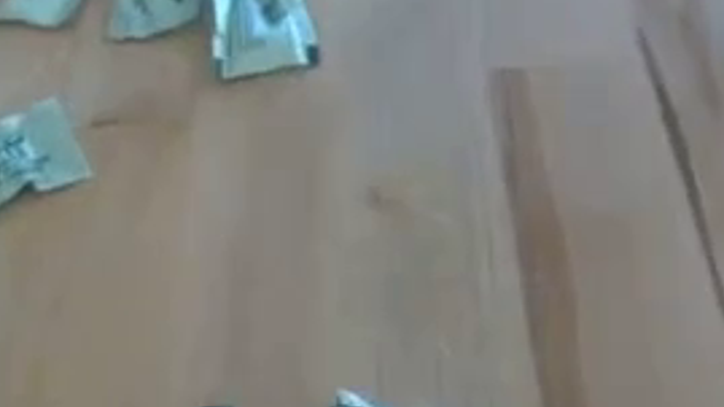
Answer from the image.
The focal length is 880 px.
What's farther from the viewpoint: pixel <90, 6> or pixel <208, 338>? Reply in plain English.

Pixel <90, 6> is more distant.

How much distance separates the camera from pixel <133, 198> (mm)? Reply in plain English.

245mm.

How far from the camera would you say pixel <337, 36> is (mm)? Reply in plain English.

Roughly 286mm.

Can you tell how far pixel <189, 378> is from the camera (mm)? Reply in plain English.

I'd say 206mm.

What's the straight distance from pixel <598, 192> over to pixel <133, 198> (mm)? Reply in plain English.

Roughly 125mm in a straight line.

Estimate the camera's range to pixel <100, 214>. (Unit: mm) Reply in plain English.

Around 241mm.

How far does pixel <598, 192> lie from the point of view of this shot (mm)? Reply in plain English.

Approximately 241mm.

